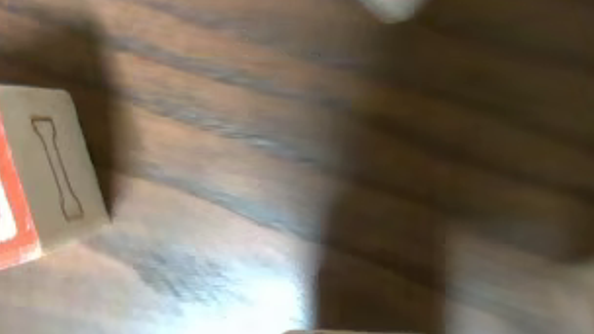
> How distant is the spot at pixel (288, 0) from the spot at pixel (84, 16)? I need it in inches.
About 1.7 in
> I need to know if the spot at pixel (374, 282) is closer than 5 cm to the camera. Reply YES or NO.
NO
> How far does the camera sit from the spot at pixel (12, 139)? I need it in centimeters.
About 11.1 cm
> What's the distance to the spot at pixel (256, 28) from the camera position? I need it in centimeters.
About 13.1 cm
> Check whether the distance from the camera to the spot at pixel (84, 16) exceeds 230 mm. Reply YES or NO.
NO
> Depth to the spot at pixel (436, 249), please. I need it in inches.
About 5.1 in
